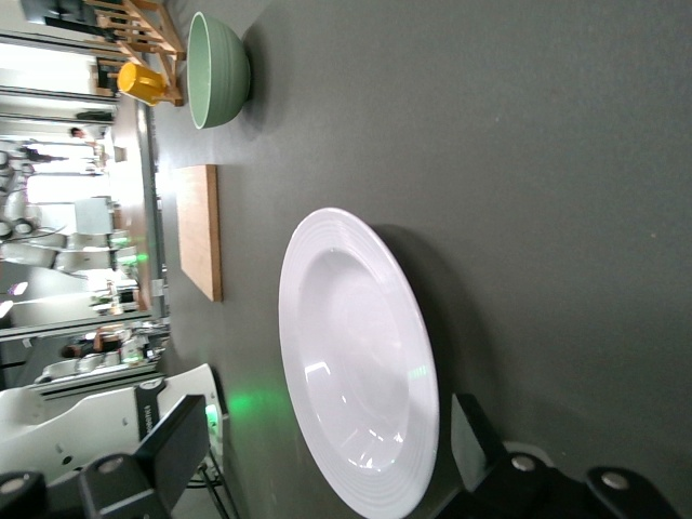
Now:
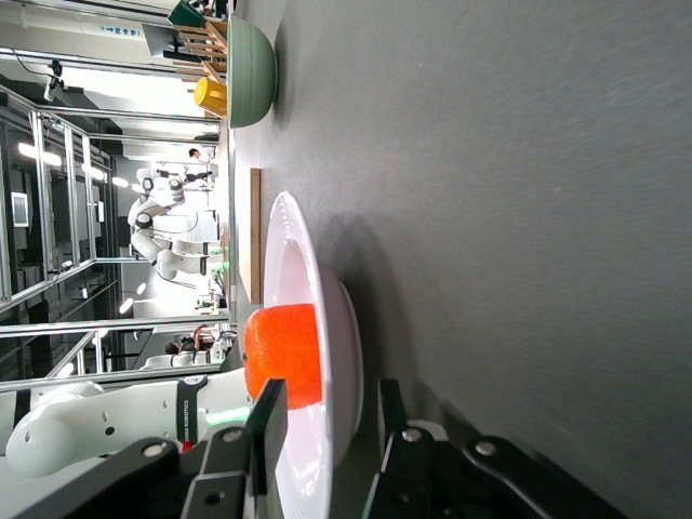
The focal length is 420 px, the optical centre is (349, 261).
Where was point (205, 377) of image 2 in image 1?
[163, 380]
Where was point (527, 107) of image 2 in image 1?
[622, 175]
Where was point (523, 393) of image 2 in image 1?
[620, 367]
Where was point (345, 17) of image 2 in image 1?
[378, 50]
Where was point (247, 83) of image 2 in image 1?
[225, 85]
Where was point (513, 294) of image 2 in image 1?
[608, 301]
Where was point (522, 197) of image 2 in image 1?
[617, 236]
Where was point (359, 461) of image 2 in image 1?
hidden
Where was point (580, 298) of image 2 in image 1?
[673, 306]
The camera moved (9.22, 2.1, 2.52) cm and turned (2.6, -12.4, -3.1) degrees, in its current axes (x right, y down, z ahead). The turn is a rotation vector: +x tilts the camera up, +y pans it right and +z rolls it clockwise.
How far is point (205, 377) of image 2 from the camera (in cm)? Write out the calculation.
Same point in image 1: (163, 380)
Lens distortion: small
With the camera's turn undone = (163, 380) rotated by (-2.6, 12.4, 3.1) degrees = (256, 385)
Parallax in x = 256 - 205 = 51 px
Pixels from centre = 256 - 349 = -93 px
Depth = (focal length * move right - pixels from centre * move ahead) / parallax = (420 * 9.22 - (-93) * 2.52) / 51 = (3872.4 - (-234.36)) / 51 = 4106.76 / 51 = 80.5 cm
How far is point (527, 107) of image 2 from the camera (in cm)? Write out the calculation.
Same point in image 1: (622, 175)
Lens distortion: small
With the camera's turn undone = (622, 175) rotated by (-2.6, 12.4, 3.1) degrees = (777, 200)
Parallax in x = 777 - 527 = 250 px
Pixels from centre = 777 - 349 = 428 px
Depth = (focal length * move right - pixels from centre * move ahead) / parallax = (420 * 9.22 - 428 * 2.52) / 250 = (3872.4 - 1078.56) / 250 = 2793.84 / 250 = 11.2 cm
